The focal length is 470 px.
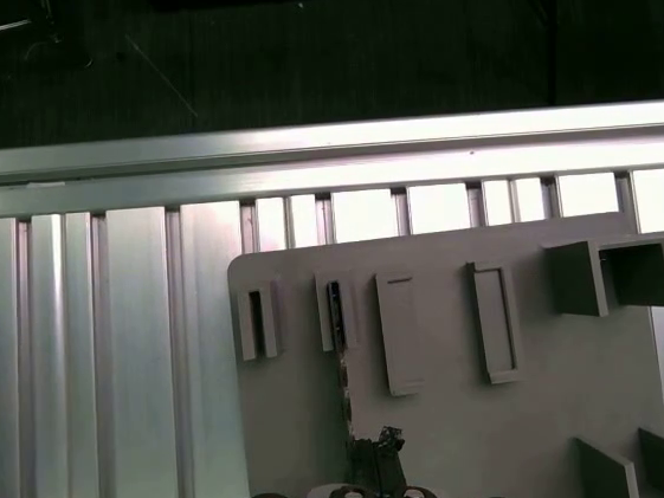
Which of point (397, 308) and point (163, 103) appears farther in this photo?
point (163, 103)

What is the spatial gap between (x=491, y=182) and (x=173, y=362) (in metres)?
0.189

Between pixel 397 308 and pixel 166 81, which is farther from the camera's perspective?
pixel 166 81

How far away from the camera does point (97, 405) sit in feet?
0.774

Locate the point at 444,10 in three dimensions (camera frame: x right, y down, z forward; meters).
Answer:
(0.271, -0.577, 1.118)

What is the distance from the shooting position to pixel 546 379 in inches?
9.14

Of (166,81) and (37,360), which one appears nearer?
(37,360)

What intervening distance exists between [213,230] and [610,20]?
1258mm

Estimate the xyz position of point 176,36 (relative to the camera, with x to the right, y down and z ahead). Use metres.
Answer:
(-0.376, -0.517, 1.122)

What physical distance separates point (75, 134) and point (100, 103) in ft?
0.312

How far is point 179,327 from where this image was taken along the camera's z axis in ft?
0.782

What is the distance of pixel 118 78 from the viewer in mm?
1120

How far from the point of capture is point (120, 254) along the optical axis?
0.791 ft

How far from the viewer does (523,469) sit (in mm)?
229

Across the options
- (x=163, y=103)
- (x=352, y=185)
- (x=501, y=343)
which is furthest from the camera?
(x=163, y=103)

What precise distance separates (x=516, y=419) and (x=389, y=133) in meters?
0.158

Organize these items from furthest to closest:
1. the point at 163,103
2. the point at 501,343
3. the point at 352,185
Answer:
the point at 163,103 → the point at 352,185 → the point at 501,343

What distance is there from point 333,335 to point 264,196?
3.21 inches

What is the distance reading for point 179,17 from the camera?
44.31 inches

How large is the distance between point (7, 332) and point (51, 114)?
1.086 m

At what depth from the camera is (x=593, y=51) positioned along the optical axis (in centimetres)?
110.6

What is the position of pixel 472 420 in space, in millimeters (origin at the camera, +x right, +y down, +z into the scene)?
(69, 85, 231)

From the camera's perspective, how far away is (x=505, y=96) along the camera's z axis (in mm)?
1099
